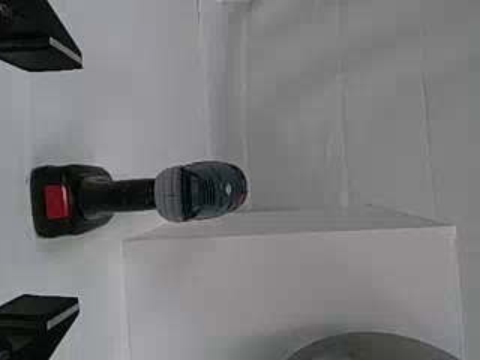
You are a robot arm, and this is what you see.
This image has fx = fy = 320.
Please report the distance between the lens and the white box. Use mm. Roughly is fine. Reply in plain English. About 400 mm.
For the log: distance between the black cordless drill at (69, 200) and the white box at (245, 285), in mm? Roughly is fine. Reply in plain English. 227 mm
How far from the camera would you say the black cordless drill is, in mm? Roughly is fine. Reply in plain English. Roughly 278 mm.
